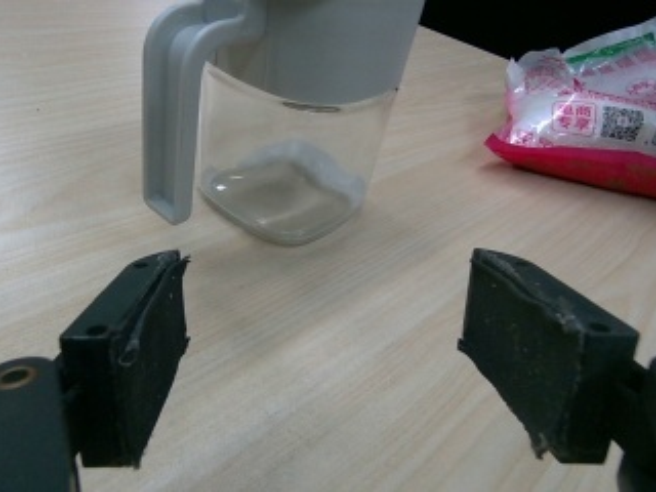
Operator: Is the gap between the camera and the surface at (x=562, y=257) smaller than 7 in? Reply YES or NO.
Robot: NO.
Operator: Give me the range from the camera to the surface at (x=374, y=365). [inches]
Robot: 6.3 in.
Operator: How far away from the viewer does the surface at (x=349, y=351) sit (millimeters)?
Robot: 162 mm.
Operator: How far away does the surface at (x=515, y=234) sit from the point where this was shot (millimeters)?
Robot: 243 mm.
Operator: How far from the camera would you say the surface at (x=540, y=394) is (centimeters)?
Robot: 7.8 cm.
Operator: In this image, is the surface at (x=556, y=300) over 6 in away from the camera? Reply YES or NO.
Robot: NO.
